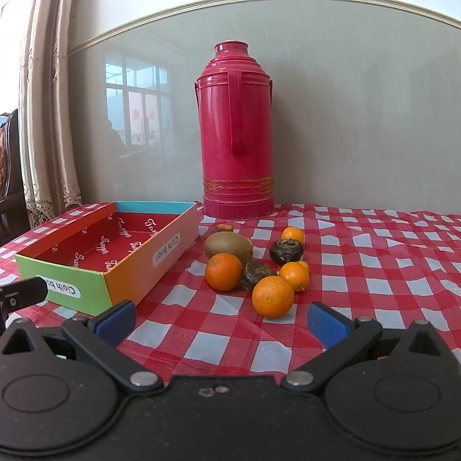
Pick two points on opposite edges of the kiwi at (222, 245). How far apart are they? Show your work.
True size ≈ 6.0 cm
Edge pixels: (204, 241), (253, 252)
Size in the image = sqrt((253 - 204)^2 + (252 - 241)^2) = 50 px
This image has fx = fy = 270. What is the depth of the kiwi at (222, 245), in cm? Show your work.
Depth = focal length * true size / size in the image = 270 * 6.0 / 50 = 32.4 cm
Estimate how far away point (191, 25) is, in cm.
51.5
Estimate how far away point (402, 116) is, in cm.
46.0
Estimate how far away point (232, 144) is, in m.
0.438
